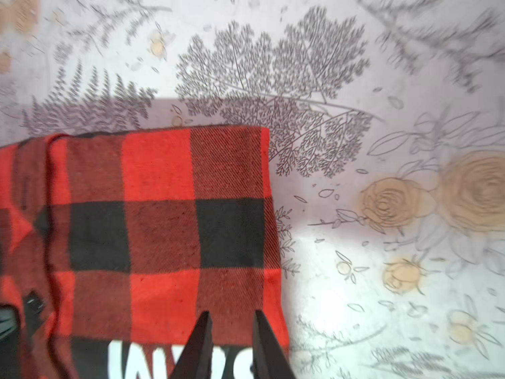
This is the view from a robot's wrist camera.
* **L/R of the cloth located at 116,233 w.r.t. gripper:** Left.
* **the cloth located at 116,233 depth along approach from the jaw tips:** 0.054 meters.
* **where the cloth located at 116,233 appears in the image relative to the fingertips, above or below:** Above.
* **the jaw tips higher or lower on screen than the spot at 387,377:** Higher.
